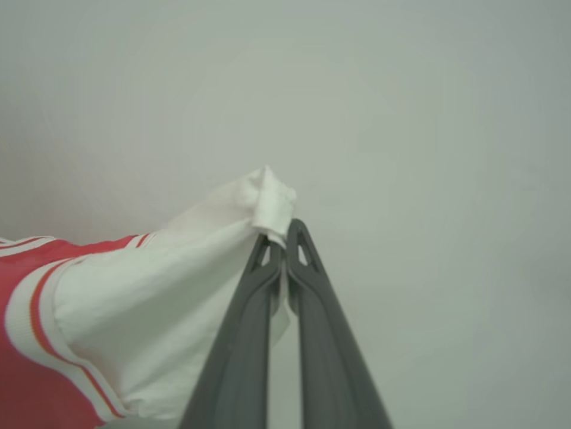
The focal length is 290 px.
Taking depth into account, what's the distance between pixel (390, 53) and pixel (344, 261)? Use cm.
23.0

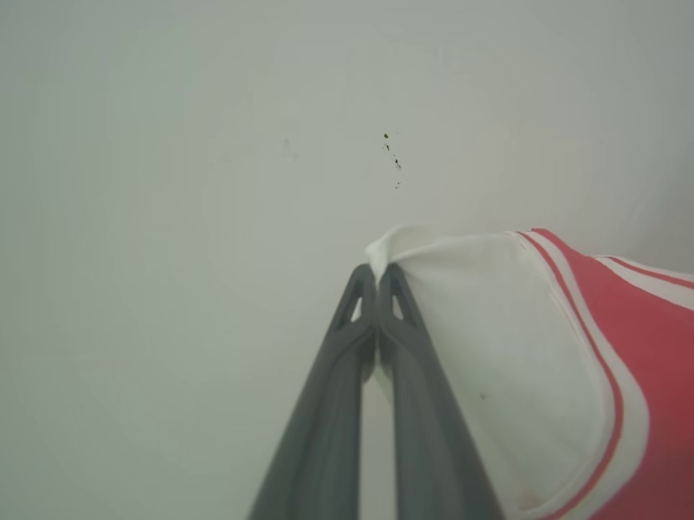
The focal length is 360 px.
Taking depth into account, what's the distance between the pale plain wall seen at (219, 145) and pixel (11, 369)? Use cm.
27.0

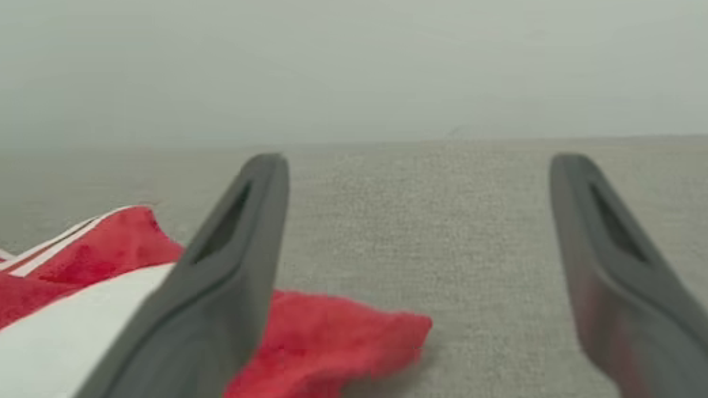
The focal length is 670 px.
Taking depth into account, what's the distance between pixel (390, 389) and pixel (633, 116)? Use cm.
45.6

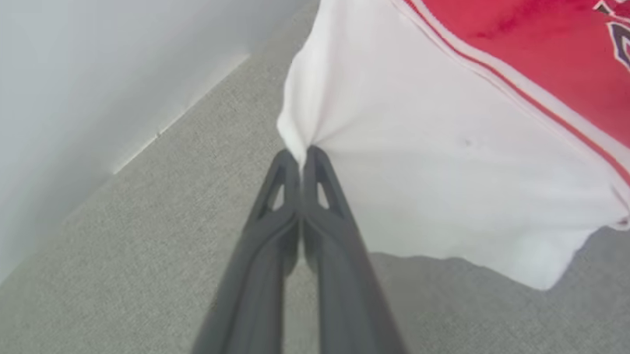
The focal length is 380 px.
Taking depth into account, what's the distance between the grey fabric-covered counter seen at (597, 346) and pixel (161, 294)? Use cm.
25.5

